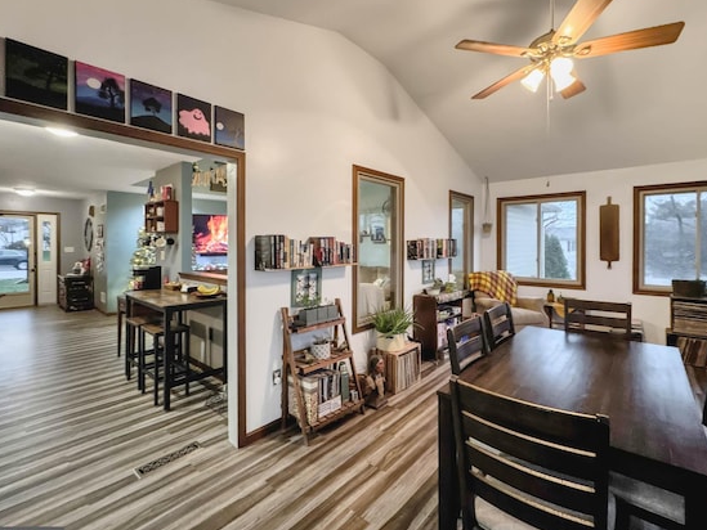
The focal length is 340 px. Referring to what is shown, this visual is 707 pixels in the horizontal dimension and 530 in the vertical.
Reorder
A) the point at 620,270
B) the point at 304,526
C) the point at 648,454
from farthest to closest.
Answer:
the point at 620,270, the point at 304,526, the point at 648,454

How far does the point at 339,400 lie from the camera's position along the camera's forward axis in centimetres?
276

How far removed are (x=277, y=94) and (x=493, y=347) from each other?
2.40 metres

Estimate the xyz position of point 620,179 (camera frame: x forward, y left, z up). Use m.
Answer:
(4.27, -3.58, 1.15)

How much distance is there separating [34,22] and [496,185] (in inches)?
211

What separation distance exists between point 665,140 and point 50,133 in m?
6.50

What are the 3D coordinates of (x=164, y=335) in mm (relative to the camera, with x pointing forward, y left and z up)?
(3057, 1602, -590)

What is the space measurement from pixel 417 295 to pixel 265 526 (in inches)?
109

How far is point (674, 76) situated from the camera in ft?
9.34

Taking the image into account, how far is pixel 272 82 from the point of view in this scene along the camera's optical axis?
8.38 feet

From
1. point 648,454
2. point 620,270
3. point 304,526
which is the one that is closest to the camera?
point 648,454

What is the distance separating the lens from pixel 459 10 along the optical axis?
2524 mm

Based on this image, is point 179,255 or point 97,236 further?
point 97,236

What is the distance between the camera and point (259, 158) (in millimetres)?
2508

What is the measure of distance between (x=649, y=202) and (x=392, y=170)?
346cm

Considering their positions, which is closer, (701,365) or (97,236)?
(701,365)

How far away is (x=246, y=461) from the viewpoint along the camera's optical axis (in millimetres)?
2350

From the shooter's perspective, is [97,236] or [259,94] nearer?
[259,94]

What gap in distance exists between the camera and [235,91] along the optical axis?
7.73 feet

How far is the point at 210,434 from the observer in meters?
2.69

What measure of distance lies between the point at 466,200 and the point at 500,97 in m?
1.77

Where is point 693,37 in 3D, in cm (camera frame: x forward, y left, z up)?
(250, -277, 185)

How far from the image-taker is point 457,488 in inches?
57.2
